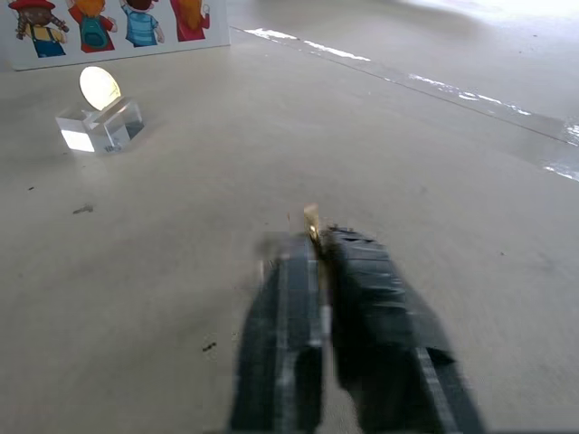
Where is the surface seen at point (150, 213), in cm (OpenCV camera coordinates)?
(-5.9, -0.1, 15.8)

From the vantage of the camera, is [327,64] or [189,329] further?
[327,64]

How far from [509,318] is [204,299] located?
108 mm

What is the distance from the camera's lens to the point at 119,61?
0.925 feet

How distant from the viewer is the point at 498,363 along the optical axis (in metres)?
0.111

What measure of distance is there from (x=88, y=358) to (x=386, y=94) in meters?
0.236

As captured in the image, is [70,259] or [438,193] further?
[438,193]

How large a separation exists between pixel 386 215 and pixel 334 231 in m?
0.073

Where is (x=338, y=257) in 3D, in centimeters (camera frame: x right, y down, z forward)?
(1.3, 0.9, 8.0)

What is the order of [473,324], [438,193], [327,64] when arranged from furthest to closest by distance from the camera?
[327,64] > [438,193] > [473,324]

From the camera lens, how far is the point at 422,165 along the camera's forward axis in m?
0.190

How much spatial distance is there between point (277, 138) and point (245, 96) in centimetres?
5.8

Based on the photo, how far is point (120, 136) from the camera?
19.2 centimetres

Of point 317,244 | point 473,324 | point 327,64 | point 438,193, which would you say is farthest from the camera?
point 327,64

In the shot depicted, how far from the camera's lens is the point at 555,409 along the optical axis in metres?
0.102

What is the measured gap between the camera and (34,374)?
10.5 centimetres

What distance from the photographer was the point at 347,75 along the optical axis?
0.274m

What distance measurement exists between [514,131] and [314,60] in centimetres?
15.8

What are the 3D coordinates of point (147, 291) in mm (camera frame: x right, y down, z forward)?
(-49, 27, 127)

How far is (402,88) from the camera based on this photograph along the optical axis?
0.260 metres

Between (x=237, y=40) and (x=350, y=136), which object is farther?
(x=237, y=40)

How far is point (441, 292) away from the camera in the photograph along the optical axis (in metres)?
0.131

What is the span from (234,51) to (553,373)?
0.970ft
